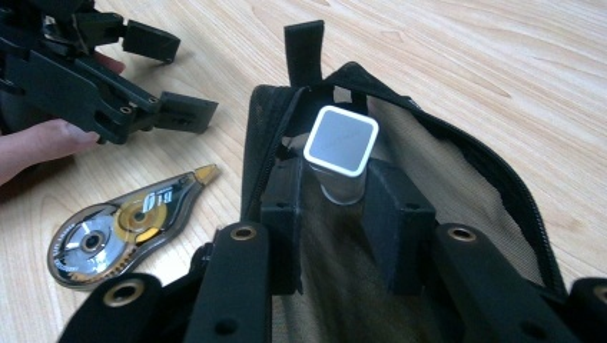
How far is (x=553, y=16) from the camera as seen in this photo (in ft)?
0.821

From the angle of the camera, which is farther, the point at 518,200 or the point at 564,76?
the point at 564,76

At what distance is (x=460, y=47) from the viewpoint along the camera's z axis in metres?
0.243

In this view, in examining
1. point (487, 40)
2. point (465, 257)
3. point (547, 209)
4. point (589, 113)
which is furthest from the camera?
point (487, 40)

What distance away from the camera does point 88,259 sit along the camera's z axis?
16.8 centimetres

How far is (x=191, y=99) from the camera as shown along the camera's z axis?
20.1 cm

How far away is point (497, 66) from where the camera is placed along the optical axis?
229mm

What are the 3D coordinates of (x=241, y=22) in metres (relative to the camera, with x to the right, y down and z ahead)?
(-0.059, -0.142, 0.294)

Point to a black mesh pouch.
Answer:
(444,165)

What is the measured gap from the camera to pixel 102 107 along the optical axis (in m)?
0.157

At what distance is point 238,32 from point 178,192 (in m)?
0.174

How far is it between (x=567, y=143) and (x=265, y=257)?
213 millimetres

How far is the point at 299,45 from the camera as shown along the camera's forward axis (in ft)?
0.483

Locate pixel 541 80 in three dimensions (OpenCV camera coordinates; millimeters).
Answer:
(168, -63, 216)

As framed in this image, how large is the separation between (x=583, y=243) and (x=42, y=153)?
11.77 inches

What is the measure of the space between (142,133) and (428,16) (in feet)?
0.837

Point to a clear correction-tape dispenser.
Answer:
(108, 229)

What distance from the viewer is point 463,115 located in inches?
8.21

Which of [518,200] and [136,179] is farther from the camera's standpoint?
[136,179]
